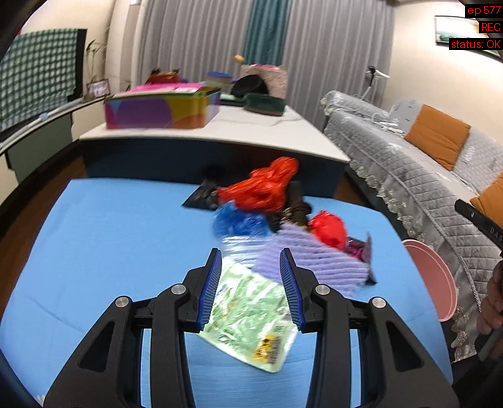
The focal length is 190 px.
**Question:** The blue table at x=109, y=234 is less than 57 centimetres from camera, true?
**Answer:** yes

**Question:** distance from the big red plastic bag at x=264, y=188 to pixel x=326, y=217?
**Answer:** approx. 10.5 centimetres

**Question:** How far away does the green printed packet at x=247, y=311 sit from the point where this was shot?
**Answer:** approx. 18.6 centimetres

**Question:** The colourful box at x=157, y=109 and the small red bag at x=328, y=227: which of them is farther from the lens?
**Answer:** the colourful box

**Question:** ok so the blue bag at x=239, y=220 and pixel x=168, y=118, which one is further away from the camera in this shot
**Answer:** pixel x=168, y=118

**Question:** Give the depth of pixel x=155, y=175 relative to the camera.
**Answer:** approx. 35.0 centimetres

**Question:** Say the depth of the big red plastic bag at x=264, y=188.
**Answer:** approx. 27.4 centimetres

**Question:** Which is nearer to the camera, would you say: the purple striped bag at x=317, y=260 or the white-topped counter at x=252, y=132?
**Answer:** the purple striped bag

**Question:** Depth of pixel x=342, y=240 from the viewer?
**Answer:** approx. 25.9 centimetres

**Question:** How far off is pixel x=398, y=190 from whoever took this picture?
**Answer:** approx. 70.3 centimetres

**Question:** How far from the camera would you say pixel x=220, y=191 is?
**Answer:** approx. 24.7 centimetres

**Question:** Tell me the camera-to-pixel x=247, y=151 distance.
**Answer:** approx. 32.6 centimetres

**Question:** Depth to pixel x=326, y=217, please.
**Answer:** approx. 28.1 centimetres

